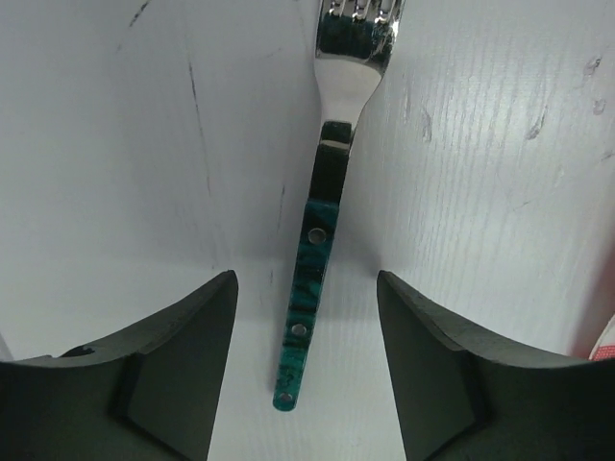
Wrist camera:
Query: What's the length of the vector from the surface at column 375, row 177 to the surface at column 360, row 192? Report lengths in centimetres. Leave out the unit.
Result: 0.8
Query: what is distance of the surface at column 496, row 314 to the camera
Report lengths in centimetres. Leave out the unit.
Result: 15.8
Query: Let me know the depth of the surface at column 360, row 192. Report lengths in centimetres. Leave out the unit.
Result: 13.6
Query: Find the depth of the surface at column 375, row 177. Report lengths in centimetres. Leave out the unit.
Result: 13.3
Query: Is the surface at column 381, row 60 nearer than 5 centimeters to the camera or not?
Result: no
